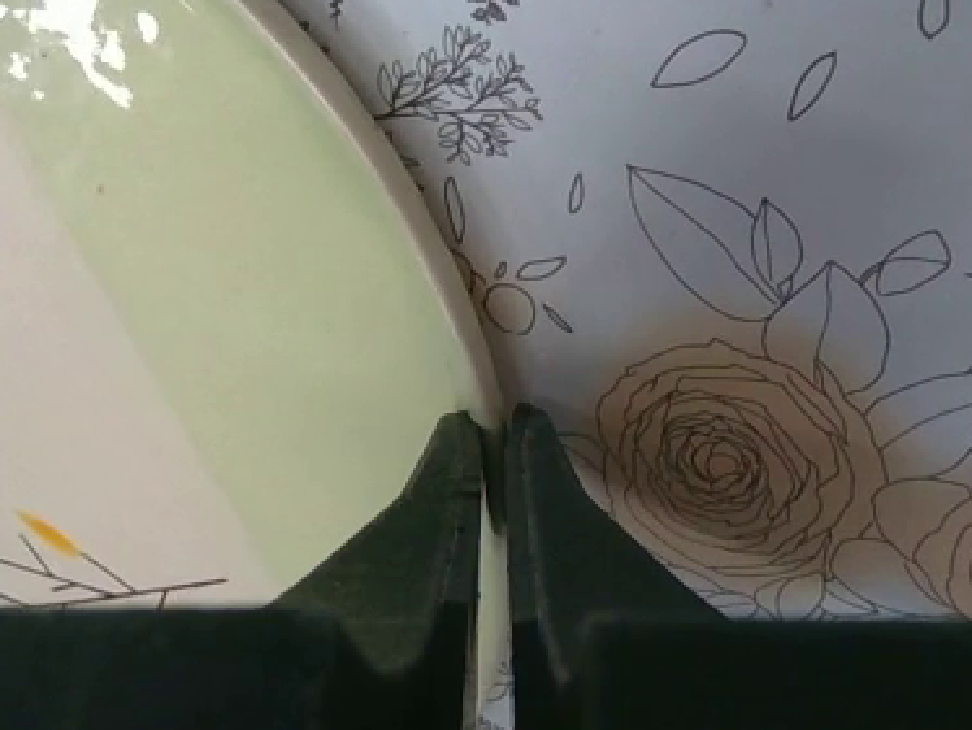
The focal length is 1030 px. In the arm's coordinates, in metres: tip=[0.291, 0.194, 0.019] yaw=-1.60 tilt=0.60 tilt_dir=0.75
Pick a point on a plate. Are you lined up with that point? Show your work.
Plate: pixel (81, 279)
Where the gripper would land if lowered straight down: (518, 411)
Offset right in the picture ≈ -0.074 m
Offset up in the picture ≈ 0.012 m
Picture right, in the arm's axes = (cos(yaw), sin(yaw)) = (cos(-1.60), sin(-1.60)) = (-0.029, -1.000)
Picture up, in the arm's axes = (-sin(yaw), cos(yaw)) = (1.000, -0.029)
Move = offset right × picture right + offset up × picture up = -0.074 × (-0.029, -1.000) + 0.012 × (1.000, -0.029) = (0.014, 0.074) m
Goal = tip + move = (0.291, 0.194) + (0.014, 0.074) = (0.305, 0.268) m
Distance to move = √(0.014² + 0.074²) = 0.075 m
Lined up (within 0.02 m)? 0.075 ≥ 0.02, so no
